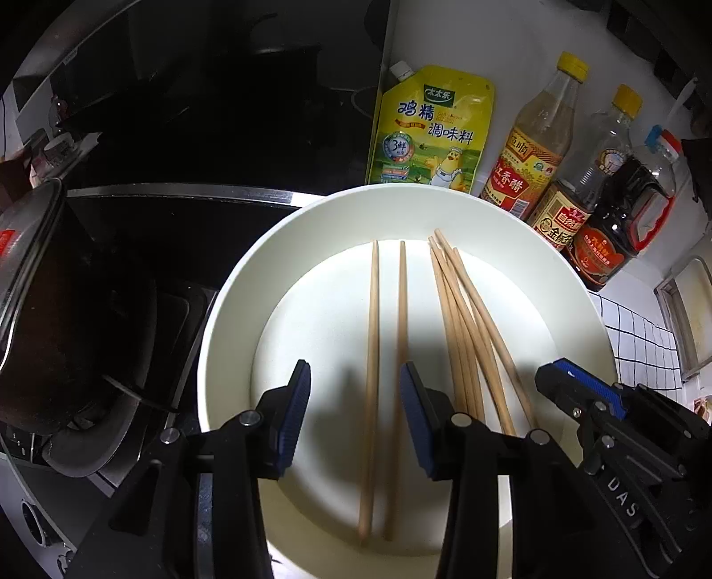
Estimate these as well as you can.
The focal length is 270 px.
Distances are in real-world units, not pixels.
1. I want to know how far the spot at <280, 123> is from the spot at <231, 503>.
11.3 inches
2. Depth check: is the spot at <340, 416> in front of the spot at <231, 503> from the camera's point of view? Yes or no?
No
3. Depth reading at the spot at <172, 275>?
9.2 inches
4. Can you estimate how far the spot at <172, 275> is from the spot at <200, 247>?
1.7 inches
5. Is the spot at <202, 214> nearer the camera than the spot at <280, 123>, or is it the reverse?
The spot at <280, 123>
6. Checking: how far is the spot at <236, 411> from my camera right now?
5.6 inches
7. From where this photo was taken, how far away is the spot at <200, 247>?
10.1 inches
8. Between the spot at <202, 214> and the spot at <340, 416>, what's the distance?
11.0 inches
